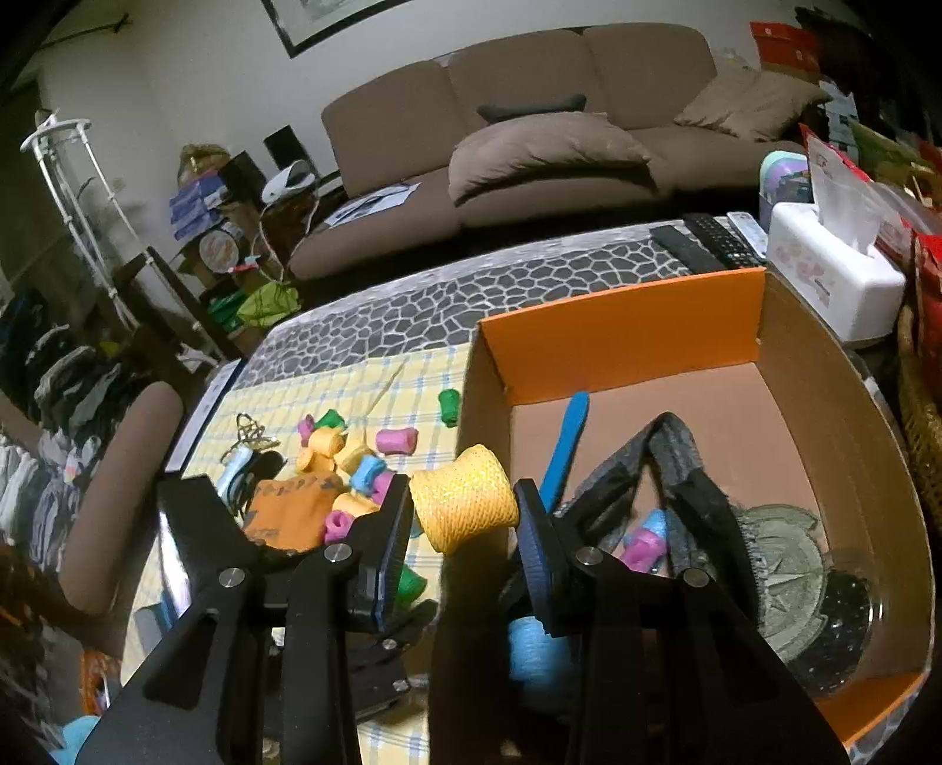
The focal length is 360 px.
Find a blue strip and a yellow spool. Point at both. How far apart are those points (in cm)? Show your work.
Blue strip: at (565, 447), depth: about 25.1 cm
Yellow spool: at (466, 503), depth: about 9.8 cm
Offset across the image: about 7.3 cm
Depth offset = 25.1 - 9.8 = 15.3 cm
Total distance = sqrt(offset across the image^2 + depth offset^2) = sqrt(7.3^2 + 15.3^2) = 17.0 cm
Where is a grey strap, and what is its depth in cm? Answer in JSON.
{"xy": [677, 459], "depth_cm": 17.4}
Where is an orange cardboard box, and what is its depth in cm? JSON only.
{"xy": [624, 348], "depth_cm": 25.8}
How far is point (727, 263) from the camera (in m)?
0.333
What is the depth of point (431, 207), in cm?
92.5
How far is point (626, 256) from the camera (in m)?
0.422
